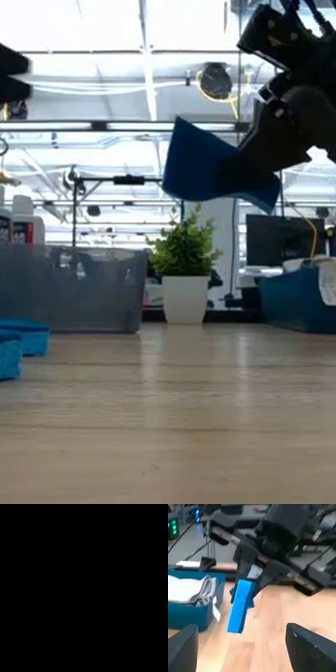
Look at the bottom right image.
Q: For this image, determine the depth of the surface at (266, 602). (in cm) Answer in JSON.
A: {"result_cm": 58.8}
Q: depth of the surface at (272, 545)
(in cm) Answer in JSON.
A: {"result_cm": 30.4}
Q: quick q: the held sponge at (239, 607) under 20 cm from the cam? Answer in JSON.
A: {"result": false}
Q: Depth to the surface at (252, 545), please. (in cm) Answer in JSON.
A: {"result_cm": 30.5}
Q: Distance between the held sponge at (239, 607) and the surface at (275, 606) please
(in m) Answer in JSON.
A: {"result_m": 0.336}
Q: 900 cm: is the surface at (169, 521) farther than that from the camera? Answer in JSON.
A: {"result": false}
